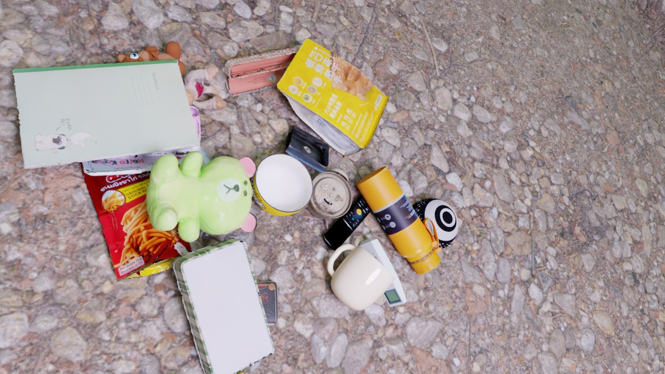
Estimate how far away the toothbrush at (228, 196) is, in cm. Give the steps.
Edge pixels: (236, 179), (219, 235)
Actual size parallel to the image plane: about 10.8 cm
Size in pixels = sqrt((236 - 219)^2 + (235 - 179)^2) = 59 px
Focal length: about 480 px
Distance = focal length * actual size / size in pixels = 480 * 10.8 / 59 = 87.9 cm
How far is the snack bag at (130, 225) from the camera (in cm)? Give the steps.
Edge pixels: (125, 174), (156, 272)
Actual size parallel to the image plane: about 17.0 cm
Size in pixels = sqrt((156 - 125)^2 + (272 - 174)^2) = 103 px
Distance = focal length * actual size / size in pixels = 480 * 17.0 / 103 = 79.2 cm
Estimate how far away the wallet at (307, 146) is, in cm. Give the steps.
Edge pixels: (287, 138), (328, 162)
Actual size parallel to the image plane: about 9.6 cm
Size in pixels = sqrt((328 - 287)^2 + (162 - 138)^2) = 48 px
Distance = focal length * actual size / size in pixels = 480 * 9.6 / 48 = 96.0 cm
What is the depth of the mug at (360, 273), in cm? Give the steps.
Edge pixels: (331, 255), (378, 298)
Actual size parallel to the image plane: about 12.1 cm
Size in pixels = sqrt((378 - 331)^2 + (298 - 255)^2) = 64 px
Distance = focal length * actual size / size in pixels = 480 * 12.1 / 64 = 90.8 cm
